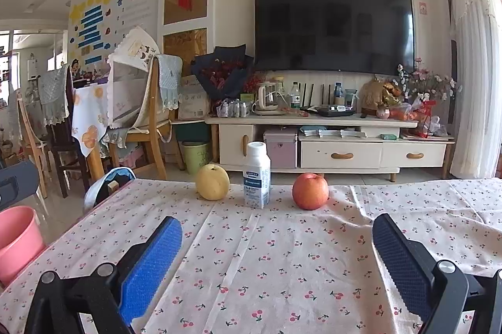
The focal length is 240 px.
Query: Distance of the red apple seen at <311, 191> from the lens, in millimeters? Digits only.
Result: 477
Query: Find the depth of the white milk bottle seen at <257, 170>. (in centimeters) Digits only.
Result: 47
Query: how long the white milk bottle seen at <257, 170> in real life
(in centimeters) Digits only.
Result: 14
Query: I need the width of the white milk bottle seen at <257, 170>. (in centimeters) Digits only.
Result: 6
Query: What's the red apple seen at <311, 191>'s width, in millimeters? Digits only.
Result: 75
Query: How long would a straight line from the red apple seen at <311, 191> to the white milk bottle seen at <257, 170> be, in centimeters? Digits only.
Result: 12
